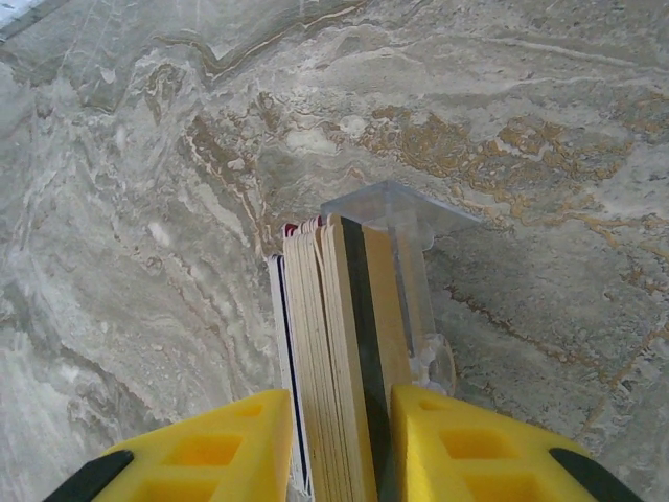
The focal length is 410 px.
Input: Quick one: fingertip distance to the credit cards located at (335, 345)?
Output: It's 1.4 centimeters.
